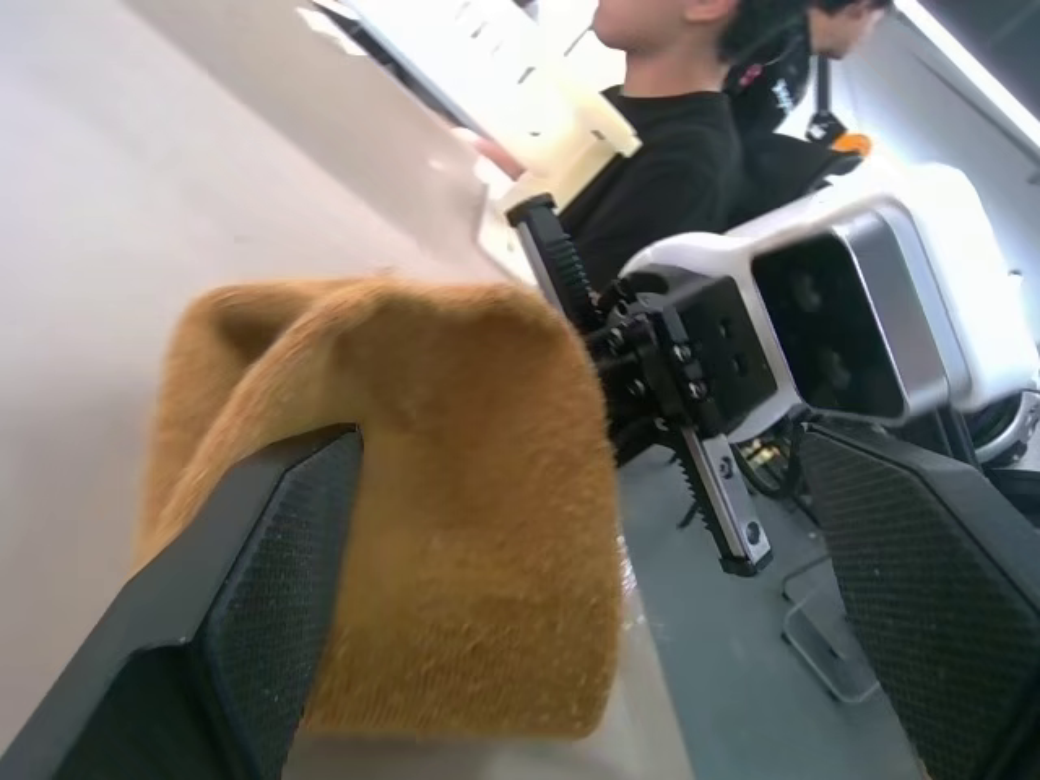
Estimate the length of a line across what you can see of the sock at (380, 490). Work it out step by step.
True size ≈ 7.1 cm
Opposite edges: (372, 735), (388, 277)
Size in pixels = √((388 − 372)² + (735 − 277)²) = 458 px
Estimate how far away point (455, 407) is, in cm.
11.3
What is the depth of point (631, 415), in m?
0.17
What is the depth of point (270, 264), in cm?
19.6
